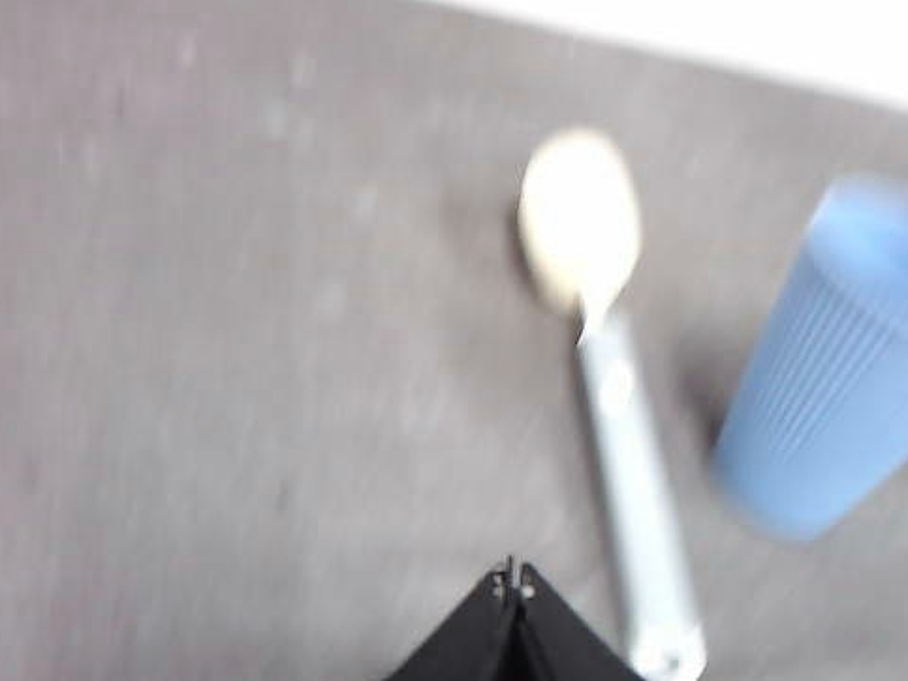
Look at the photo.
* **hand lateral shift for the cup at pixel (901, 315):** 0.119 metres right.
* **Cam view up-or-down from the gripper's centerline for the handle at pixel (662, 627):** Down.
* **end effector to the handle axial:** 0.119 metres.
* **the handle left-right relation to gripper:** Right.
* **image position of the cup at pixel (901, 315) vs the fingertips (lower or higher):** Higher.
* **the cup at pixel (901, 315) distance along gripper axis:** 0.143 metres.
